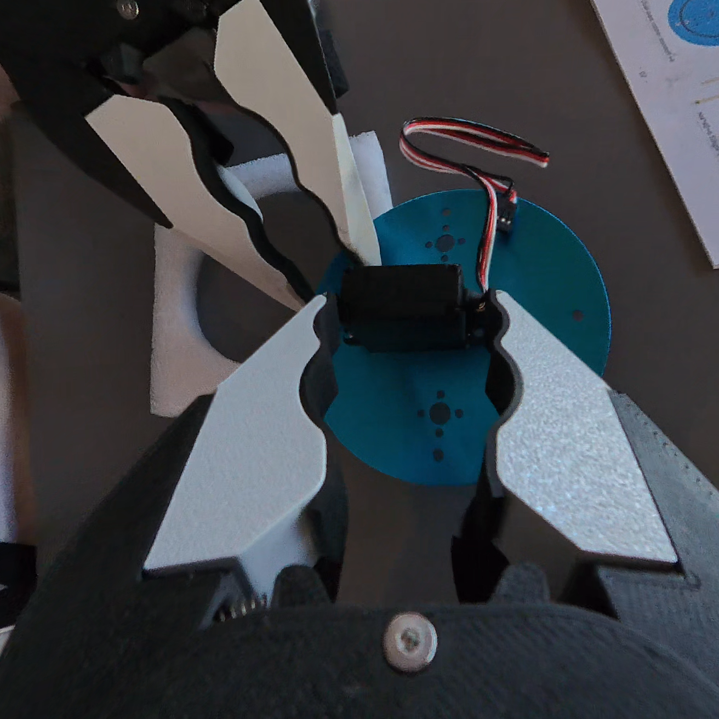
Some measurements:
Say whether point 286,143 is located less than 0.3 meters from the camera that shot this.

Yes

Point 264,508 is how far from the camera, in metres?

0.073

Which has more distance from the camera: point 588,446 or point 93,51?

point 93,51

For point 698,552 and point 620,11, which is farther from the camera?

point 620,11

